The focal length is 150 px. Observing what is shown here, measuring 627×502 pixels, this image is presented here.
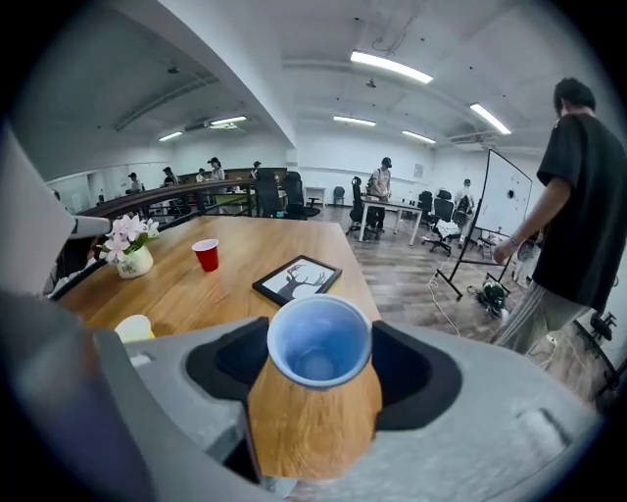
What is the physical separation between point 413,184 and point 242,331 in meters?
6.94

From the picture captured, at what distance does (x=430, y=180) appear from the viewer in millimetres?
5051

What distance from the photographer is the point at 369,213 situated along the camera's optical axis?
9.424 ft

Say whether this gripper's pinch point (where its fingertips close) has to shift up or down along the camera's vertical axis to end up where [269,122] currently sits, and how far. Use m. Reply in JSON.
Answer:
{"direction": "up", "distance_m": 2.498}

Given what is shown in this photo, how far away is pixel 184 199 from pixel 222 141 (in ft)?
12.04

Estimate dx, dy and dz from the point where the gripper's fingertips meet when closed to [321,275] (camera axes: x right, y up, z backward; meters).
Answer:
(0.018, -0.027, -0.304)

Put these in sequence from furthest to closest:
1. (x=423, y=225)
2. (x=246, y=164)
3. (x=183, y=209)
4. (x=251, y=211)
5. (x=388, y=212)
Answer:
1. (x=388, y=212)
2. (x=246, y=164)
3. (x=423, y=225)
4. (x=183, y=209)
5. (x=251, y=211)

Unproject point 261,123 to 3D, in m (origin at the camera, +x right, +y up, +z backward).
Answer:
(-1.999, 4.356, -4.145)

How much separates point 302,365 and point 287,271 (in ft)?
1.06

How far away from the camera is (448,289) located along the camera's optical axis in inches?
60.00

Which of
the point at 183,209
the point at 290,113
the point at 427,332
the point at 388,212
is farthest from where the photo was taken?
the point at 388,212

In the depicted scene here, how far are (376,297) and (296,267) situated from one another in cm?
130.3

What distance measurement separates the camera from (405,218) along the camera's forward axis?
5.13 metres

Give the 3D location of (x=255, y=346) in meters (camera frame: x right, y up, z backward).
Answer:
(-0.035, -0.056, -0.071)

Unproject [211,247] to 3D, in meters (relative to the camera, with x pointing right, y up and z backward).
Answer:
(-0.324, -0.003, -0.393)

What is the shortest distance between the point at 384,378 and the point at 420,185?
23.316 ft

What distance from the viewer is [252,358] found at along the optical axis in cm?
6.7

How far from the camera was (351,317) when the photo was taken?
0.320 feet

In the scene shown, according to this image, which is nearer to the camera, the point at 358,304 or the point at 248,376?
the point at 248,376

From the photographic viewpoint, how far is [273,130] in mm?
2868

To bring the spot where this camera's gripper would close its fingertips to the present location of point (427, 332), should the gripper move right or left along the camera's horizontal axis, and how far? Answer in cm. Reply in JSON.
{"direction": "right", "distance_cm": 6.0}

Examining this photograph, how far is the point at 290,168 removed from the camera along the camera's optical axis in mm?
5110

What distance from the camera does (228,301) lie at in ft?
0.96

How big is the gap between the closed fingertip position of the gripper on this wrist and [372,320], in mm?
242

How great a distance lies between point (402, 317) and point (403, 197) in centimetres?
565.3

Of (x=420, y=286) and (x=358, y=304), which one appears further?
(x=420, y=286)

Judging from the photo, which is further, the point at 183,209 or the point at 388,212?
the point at 388,212
